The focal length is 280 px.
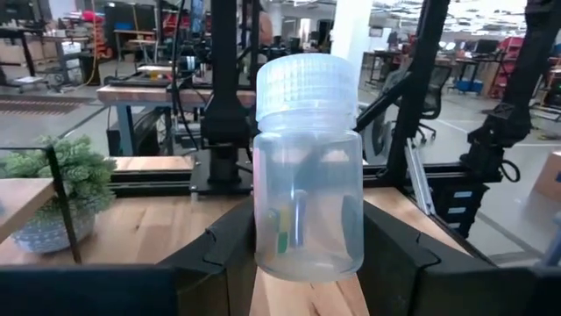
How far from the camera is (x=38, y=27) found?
441.3 centimetres

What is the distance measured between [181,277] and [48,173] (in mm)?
393

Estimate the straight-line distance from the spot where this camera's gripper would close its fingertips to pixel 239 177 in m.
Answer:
0.448

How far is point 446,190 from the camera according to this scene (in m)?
0.631

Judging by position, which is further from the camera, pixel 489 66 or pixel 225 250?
pixel 489 66

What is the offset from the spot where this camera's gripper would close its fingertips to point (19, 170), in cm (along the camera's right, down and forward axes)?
(-30.7, -0.7, 20.8)

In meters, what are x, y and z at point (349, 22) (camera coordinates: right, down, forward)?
(1.007, -2.072, 4.250)

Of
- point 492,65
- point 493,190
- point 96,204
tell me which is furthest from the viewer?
point 492,65

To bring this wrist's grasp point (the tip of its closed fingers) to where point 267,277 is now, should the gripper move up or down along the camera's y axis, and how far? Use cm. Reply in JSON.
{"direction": "down", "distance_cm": 13.1}

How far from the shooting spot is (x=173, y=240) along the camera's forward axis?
16.35 inches

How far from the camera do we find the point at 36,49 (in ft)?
14.871

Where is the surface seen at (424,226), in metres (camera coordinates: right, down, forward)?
(0.248, 0.114, 0.492)

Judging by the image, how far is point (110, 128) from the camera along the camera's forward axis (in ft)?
5.840

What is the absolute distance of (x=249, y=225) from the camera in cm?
8.0

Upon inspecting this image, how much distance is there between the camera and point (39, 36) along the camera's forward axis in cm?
447.5

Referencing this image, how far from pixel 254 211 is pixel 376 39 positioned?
5.252m

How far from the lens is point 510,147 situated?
0.627m

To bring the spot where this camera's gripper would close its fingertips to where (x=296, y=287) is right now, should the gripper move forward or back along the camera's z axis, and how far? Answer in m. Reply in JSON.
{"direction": "forward", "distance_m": 0.240}

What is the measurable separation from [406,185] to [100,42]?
5.653 m

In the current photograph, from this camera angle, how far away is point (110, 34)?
4.697m

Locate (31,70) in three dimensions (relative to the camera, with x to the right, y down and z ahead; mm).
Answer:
(-4077, -1452, 4563)

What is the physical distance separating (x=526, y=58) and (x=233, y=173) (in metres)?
0.609

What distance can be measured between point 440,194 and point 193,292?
0.699 meters

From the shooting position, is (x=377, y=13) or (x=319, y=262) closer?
(x=319, y=262)

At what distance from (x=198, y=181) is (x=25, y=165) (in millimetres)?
254

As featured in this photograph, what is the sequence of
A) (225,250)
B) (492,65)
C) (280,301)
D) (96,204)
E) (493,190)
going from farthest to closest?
(492,65)
(493,190)
(96,204)
(280,301)
(225,250)

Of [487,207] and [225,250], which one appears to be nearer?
[225,250]
